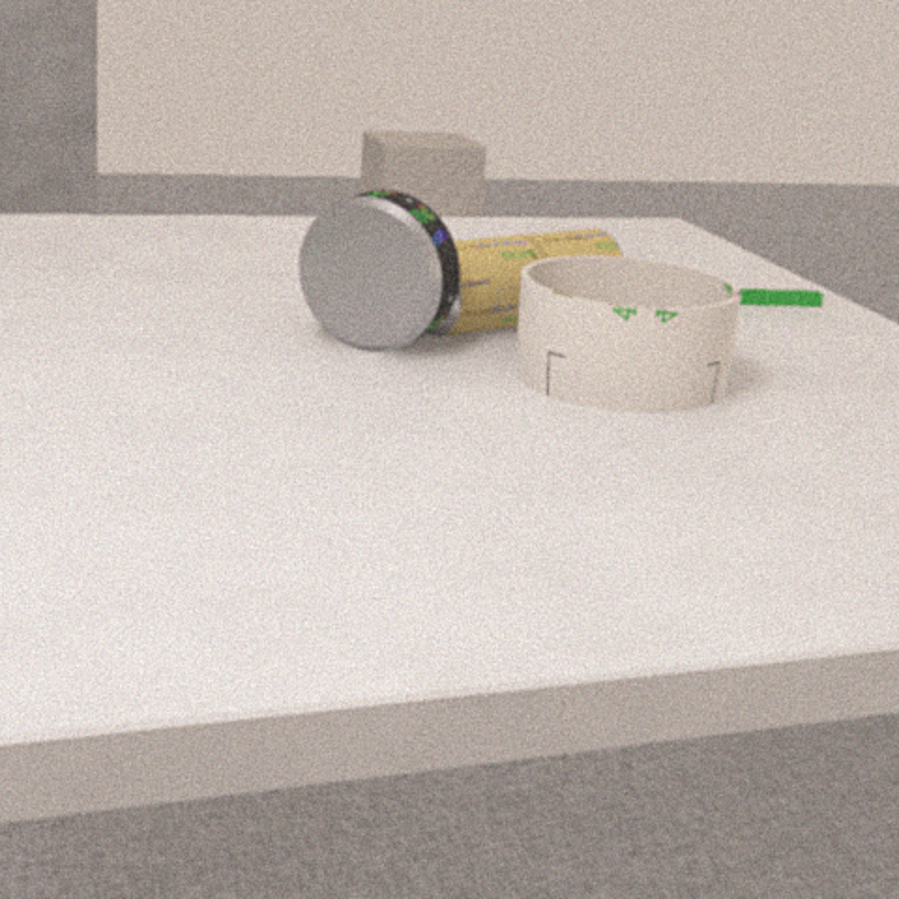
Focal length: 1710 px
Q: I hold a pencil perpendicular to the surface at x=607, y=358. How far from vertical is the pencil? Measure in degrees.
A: 88
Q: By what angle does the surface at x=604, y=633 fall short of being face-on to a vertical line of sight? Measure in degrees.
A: 0
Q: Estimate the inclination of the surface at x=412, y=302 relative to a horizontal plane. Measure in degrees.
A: 90
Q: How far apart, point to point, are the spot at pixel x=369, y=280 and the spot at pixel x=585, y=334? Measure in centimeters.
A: 13.2
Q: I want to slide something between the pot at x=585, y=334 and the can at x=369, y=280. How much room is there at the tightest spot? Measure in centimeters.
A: 3.7
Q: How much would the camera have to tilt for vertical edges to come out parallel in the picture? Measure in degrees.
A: 19
